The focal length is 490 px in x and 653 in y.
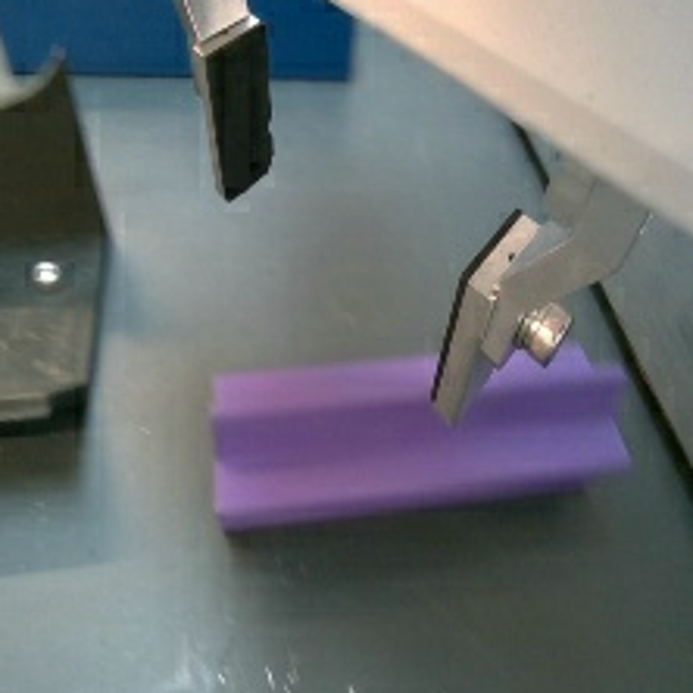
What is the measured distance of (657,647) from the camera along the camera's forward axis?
179mm

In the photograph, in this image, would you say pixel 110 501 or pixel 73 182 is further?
pixel 73 182

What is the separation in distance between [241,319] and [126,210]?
8.8cm

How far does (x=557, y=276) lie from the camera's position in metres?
0.100

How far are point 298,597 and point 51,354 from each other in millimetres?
130

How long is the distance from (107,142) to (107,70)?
57mm

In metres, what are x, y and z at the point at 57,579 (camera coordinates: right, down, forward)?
(-0.103, 0.062, 0.164)

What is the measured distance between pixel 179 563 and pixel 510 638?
0.395 feet

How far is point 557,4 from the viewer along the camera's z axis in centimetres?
6.6

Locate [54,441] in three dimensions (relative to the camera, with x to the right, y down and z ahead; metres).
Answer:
(-0.119, 0.029, 0.189)

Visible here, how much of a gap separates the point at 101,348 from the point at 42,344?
0.078 feet

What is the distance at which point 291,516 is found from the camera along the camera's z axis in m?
0.163

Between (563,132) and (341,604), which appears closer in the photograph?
(563,132)

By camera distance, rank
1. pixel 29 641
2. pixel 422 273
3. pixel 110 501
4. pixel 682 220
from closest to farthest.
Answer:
pixel 682 220
pixel 29 641
pixel 110 501
pixel 422 273

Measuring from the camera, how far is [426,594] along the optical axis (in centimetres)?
17.8

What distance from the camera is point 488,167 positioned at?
0.310m

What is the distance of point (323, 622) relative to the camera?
0.169 metres

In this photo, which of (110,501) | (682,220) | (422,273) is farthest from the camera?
(422,273)

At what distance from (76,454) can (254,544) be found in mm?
78

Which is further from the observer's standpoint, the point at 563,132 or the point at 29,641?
the point at 29,641

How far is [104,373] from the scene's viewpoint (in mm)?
207

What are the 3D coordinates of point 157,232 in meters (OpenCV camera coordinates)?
(-0.100, -0.045, 0.252)

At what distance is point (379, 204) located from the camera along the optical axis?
0.924 ft
